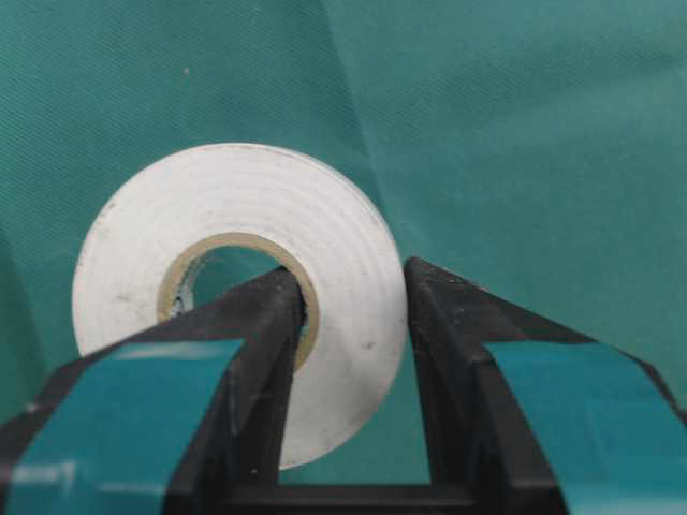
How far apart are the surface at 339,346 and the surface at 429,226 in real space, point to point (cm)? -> 9.6
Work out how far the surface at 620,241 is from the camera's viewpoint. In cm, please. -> 23.3
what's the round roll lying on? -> on green fabric
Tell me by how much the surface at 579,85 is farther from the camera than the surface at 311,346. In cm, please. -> 8.1
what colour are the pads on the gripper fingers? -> teal
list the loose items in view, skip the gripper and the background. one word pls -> tape
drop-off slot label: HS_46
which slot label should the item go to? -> It should go to the slot labelled HS_46.
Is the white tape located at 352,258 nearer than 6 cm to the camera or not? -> No.
